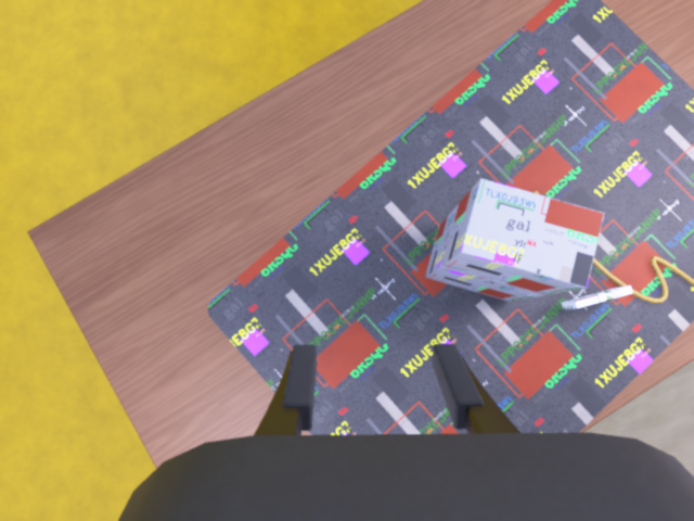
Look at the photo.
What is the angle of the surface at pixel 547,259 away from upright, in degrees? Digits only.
90
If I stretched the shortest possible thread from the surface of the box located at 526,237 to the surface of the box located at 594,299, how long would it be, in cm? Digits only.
6
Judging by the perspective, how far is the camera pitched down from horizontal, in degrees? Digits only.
83
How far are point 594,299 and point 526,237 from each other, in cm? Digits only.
23
